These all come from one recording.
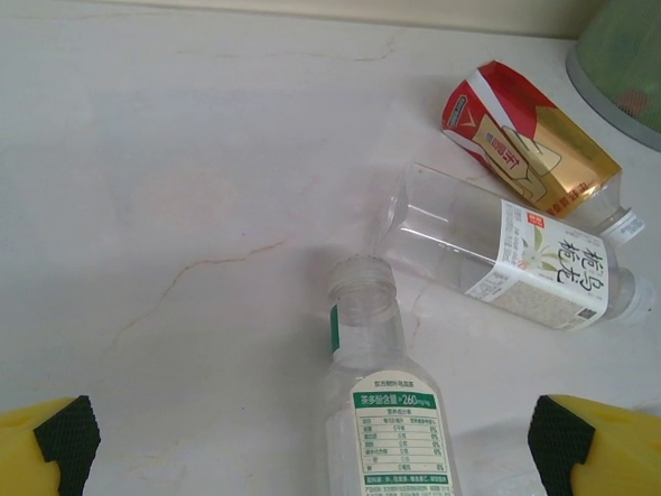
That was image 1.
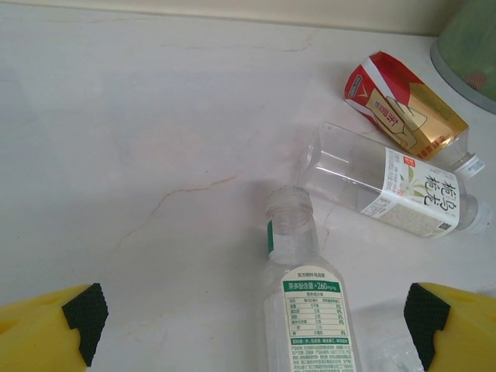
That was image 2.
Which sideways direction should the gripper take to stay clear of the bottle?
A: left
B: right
A
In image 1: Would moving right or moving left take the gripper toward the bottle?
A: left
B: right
B
